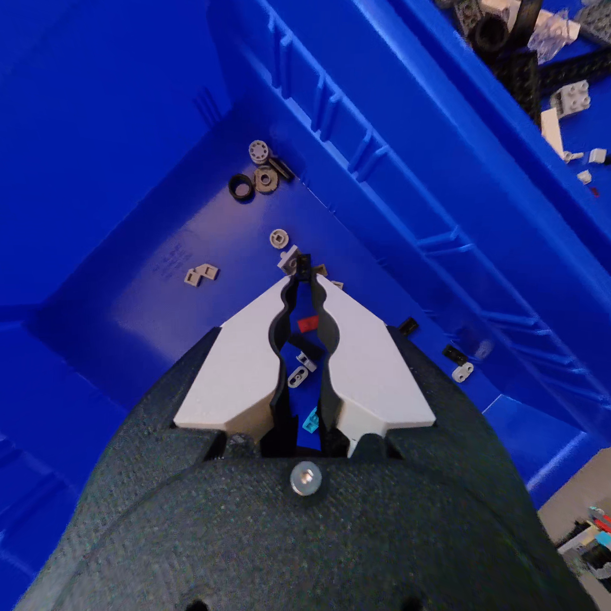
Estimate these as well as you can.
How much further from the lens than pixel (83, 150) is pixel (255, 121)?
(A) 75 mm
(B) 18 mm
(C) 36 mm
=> C
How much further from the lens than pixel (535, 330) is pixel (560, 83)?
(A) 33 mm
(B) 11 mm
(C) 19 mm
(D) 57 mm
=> D
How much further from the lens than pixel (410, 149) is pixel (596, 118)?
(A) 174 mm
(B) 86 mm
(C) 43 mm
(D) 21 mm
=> B
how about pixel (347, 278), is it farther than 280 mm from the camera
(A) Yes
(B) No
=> B
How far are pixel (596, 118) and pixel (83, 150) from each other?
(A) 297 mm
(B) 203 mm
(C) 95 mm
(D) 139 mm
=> A
